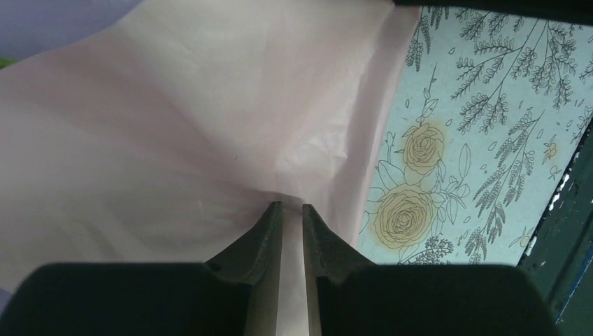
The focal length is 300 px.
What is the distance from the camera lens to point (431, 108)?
163 mm

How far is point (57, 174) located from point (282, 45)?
107 mm

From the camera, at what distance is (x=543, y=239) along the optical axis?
213 millimetres

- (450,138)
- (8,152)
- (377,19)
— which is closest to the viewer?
(8,152)

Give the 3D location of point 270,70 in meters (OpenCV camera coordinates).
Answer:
(-0.012, -0.044, 0.132)

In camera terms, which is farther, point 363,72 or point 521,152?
point 521,152

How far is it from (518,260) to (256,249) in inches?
8.43

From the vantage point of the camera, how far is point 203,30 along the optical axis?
4.76 inches

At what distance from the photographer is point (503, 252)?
0.676 ft

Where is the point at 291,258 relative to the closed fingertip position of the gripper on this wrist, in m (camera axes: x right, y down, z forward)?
(-0.001, 0.028, 0.010)

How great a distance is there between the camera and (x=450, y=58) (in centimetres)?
15.9

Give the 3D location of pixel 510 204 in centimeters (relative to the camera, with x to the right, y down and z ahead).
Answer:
(14.0, 2.2, 19.6)

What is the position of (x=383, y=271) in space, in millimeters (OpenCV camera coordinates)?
(10, 11, 34)

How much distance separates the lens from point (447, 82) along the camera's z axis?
162 millimetres

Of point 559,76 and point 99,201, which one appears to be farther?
point 559,76

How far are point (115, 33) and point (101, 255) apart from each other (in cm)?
9.3

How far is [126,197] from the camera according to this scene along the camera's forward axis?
128mm

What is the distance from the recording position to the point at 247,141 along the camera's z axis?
135 mm

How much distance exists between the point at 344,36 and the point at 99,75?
0.105 metres

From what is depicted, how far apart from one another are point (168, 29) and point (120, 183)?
0.218ft

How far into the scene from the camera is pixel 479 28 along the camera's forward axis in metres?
0.158

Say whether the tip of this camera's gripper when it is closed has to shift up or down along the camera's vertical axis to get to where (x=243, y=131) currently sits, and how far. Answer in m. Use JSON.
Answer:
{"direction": "up", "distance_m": 0.036}

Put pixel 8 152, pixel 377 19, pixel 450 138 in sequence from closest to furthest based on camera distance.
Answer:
1. pixel 8 152
2. pixel 377 19
3. pixel 450 138

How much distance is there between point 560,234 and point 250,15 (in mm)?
255

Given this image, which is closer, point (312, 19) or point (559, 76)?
point (312, 19)

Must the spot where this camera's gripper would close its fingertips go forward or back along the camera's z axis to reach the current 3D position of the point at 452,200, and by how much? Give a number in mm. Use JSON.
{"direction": "forward", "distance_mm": 34}

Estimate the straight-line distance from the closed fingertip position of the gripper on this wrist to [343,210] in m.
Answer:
0.029
